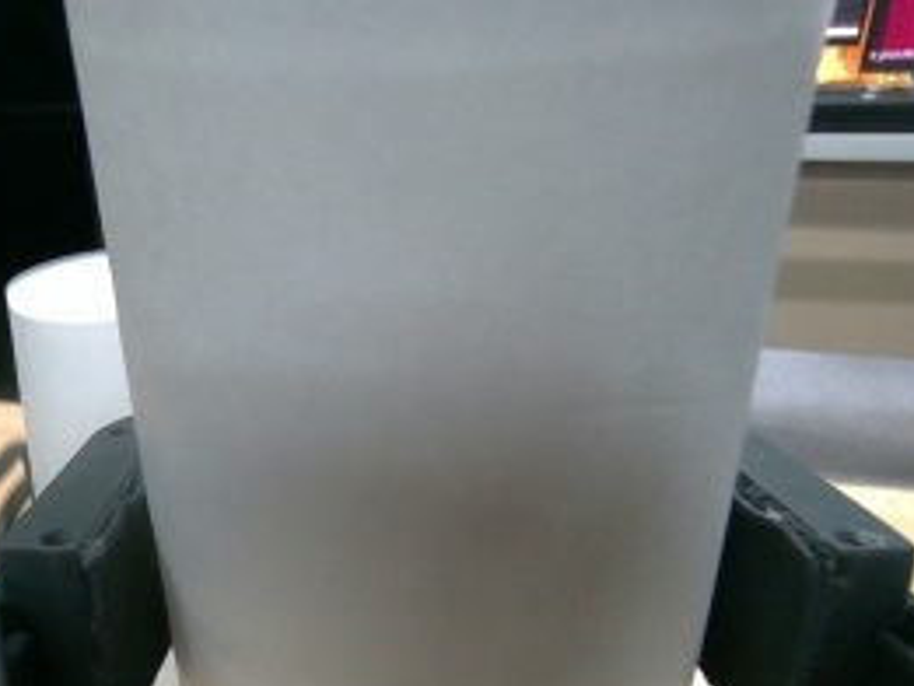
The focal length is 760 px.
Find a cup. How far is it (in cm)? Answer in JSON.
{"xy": [439, 404], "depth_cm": 5.2}
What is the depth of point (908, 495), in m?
0.44
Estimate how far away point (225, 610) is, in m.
0.07
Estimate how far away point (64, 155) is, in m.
1.28
